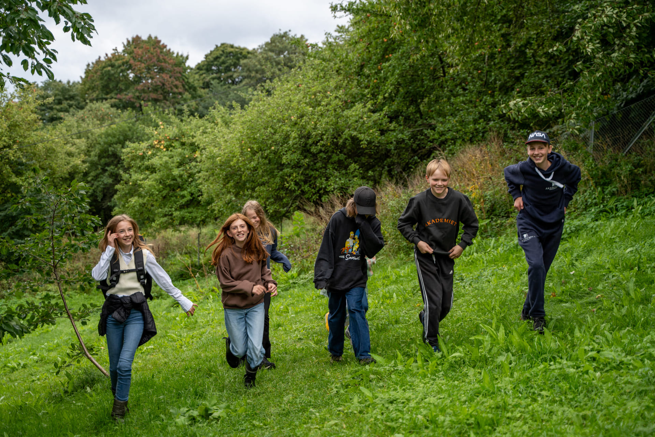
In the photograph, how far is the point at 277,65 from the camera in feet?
165

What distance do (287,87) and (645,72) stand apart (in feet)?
39.9

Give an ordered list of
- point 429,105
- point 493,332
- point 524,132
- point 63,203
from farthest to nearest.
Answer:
point 429,105 > point 524,132 > point 63,203 > point 493,332

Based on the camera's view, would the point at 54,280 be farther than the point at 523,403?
Yes

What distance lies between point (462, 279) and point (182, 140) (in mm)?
22398

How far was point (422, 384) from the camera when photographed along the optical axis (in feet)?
13.0

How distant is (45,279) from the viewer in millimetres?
6098

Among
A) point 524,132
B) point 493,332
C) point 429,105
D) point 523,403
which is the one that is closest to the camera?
point 523,403

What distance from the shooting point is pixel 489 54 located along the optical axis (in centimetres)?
1564

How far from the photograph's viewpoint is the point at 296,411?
421 cm

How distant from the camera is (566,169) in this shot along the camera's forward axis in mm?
4789

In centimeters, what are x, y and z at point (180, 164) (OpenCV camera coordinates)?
(-820, -303, 2631)

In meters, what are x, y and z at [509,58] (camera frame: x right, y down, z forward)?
(6.12, -5.37, 15.87)

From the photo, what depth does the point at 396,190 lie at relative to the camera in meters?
12.9

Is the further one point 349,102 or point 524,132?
point 349,102

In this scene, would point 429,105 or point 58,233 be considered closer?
point 58,233

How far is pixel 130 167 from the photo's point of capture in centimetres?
3275

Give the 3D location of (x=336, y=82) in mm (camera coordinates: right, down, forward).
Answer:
(365, -5295, 18344)

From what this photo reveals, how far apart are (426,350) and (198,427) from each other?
2.25 metres

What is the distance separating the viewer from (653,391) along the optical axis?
319cm

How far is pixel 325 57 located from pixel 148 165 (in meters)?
13.7

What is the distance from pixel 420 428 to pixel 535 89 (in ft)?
44.6

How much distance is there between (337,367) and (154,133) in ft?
84.3
